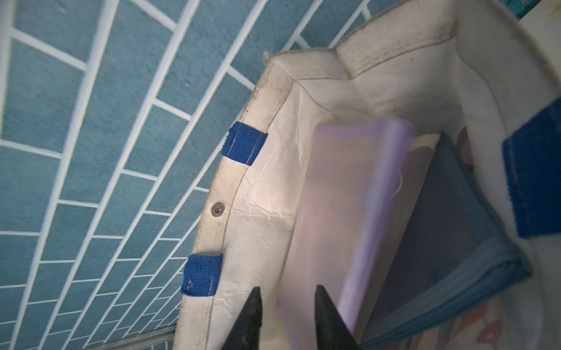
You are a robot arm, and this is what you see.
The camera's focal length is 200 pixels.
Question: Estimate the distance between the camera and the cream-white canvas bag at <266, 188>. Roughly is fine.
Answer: 24 centimetres

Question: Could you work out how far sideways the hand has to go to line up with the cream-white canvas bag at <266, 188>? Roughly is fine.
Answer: Left 2 centimetres

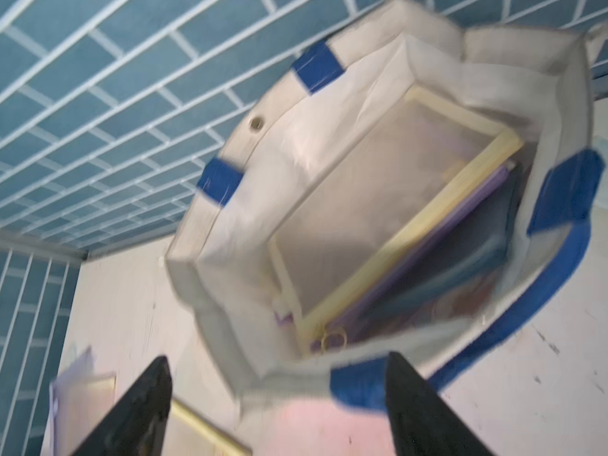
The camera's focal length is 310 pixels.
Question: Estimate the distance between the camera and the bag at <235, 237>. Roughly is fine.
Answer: 32 centimetres

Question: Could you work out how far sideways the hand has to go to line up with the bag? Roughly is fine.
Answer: Left 4 centimetres

